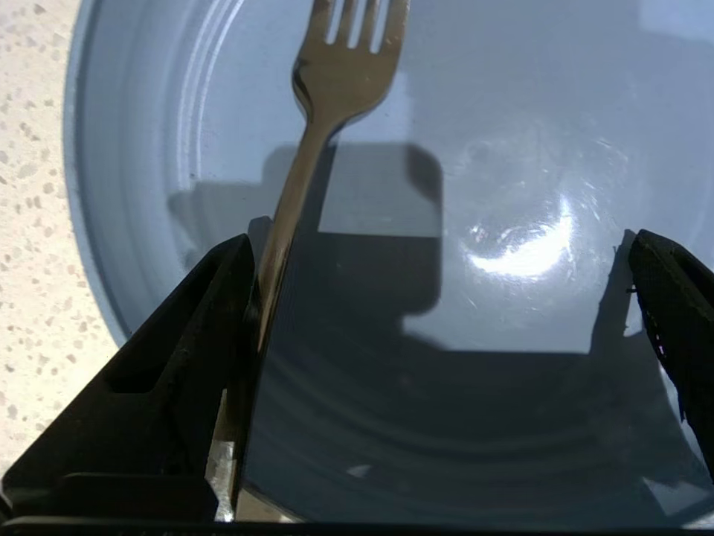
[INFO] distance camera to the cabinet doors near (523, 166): not found
